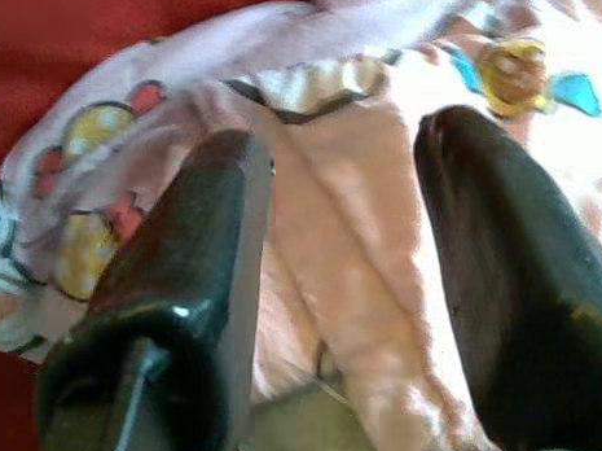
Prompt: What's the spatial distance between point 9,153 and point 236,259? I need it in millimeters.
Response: 400 millimeters.

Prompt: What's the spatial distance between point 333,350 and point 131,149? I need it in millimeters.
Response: 224 millimeters.

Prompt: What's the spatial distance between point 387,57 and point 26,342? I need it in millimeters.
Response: 364 millimeters.

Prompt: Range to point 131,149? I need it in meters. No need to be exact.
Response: 0.41 meters.

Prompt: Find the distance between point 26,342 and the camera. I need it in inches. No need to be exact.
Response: 17 inches.

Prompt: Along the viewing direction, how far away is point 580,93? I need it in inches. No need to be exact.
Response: 15 inches.

